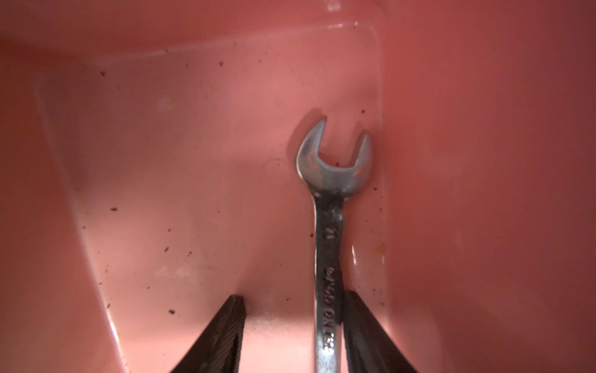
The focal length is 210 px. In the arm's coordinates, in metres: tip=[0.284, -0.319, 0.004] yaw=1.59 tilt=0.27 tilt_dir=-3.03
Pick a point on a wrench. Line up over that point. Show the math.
Wrench: pixel (332, 183)
Spot straight below the gripper: (295, 301)
Offset right in the picture ~ 0.014 m
Offset up in the picture ~ 0.053 m
Picture right, in the arm's axes = (cos(yaw), sin(yaw)) = (cos(1.59), sin(1.59)) = (-0.019, 1.000)
Picture up, in the arm's axes = (-sin(yaw), cos(yaw)) = (-1.000, -0.019)
Move = offset right * picture right + offset up * picture up = 0.014 * (-0.019, 1.000) + 0.053 * (-1.000, -0.019) = (-0.053, 0.013) m
New position = tip + move = (0.284, -0.319) + (-0.053, 0.013) = (0.231, -0.306) m
Length of the move = sqrt((-0.053)**2 + 0.013**2) = 0.055 m
Lined up before the move (within 0.02 m)? 0.055 >= 0.02, so no
